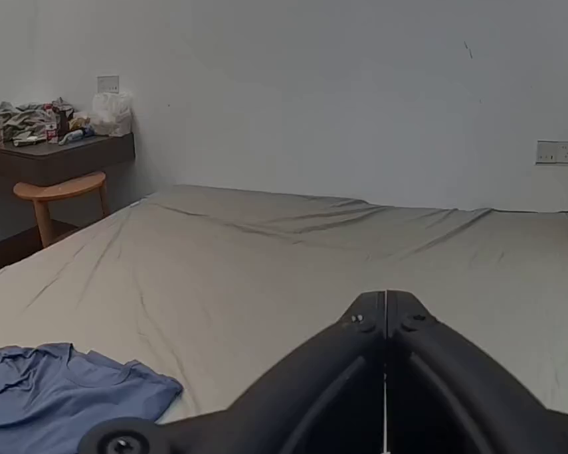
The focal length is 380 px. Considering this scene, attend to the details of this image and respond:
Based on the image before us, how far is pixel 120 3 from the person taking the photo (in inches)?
65.32

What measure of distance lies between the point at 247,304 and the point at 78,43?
1.878 meters

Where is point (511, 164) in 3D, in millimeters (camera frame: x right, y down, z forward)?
(879, -217, 1268)

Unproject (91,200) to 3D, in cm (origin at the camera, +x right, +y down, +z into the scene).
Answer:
(-93.0, -7.7, 170.9)

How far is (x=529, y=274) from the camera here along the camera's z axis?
905 millimetres

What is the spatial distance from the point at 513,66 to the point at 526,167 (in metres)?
0.409

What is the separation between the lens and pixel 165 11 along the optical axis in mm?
1575

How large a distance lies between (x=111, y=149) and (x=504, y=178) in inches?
70.75

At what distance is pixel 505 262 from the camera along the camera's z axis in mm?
986

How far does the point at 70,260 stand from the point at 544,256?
1.469 m

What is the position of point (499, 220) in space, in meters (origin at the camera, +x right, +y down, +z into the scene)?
(0.798, 0.002, 1.260)

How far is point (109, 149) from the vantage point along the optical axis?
1751 millimetres

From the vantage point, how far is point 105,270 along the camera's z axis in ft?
3.533

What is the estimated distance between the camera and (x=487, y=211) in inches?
52.89

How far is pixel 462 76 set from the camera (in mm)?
1214

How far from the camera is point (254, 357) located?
2.491ft

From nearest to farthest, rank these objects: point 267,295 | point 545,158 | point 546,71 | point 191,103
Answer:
point 267,295 < point 546,71 < point 545,158 < point 191,103

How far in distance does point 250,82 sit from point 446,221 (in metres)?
0.990

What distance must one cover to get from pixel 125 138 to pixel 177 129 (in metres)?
0.311

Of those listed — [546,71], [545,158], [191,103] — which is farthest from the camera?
[191,103]

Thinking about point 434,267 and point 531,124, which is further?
point 531,124

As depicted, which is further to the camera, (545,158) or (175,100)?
(175,100)
